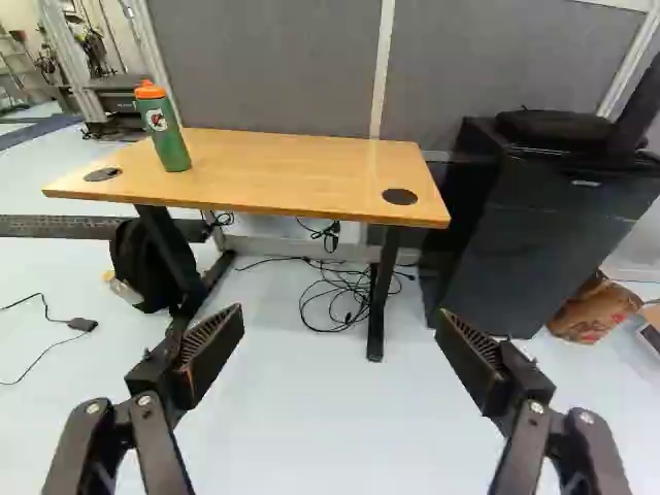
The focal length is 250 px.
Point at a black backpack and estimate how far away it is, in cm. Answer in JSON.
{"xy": [147, 263], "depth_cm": 103.9}
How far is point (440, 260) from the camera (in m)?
1.07
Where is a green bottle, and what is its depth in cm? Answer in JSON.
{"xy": [166, 135], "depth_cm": 65.8}
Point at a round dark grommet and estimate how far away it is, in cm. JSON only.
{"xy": [101, 173], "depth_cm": 69.2}
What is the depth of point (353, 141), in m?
1.01
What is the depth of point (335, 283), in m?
1.31
